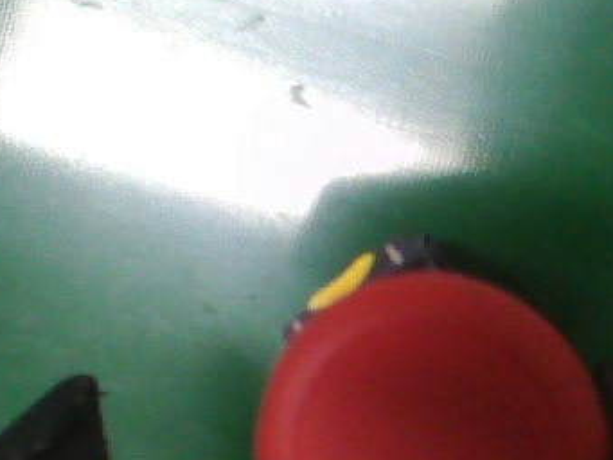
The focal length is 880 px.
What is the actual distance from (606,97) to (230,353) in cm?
8.6

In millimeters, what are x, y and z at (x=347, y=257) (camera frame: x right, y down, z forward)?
(8, 5, 169)

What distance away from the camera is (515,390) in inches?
3.77

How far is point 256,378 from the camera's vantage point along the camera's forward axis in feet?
0.560

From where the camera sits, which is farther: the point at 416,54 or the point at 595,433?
the point at 416,54

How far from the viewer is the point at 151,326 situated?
17.3cm

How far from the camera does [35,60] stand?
17.5 cm

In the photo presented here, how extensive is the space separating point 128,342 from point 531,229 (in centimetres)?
8.0

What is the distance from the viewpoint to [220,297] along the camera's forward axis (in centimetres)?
17.1

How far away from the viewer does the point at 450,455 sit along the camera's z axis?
0.309 feet

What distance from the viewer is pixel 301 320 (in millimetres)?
165

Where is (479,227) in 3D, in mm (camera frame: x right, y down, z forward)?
(33, -1, 166)

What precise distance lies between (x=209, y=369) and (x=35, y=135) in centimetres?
5.7

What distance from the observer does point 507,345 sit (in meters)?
0.098

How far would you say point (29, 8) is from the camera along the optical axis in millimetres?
175

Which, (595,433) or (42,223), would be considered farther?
(42,223)

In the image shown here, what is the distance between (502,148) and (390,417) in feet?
0.272

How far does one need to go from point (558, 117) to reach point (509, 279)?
3.2cm

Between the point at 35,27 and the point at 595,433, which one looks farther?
the point at 35,27

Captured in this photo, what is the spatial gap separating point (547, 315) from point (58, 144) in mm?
99

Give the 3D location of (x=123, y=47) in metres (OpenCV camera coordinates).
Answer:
(-0.036, -0.036, 0.173)
